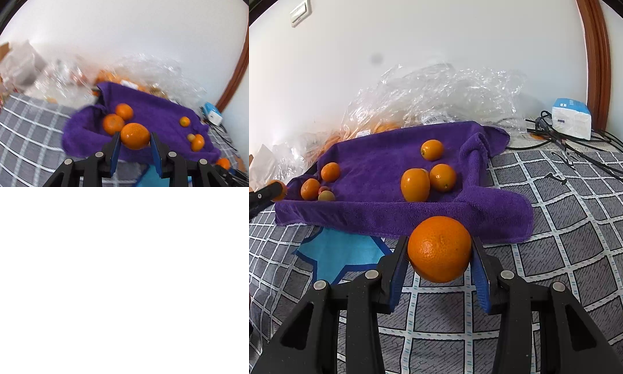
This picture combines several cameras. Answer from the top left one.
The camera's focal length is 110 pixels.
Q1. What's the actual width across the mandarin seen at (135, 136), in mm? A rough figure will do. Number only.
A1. 32

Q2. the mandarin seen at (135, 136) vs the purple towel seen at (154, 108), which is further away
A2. purple towel

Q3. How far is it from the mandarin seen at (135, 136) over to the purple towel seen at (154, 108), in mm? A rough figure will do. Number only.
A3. 238

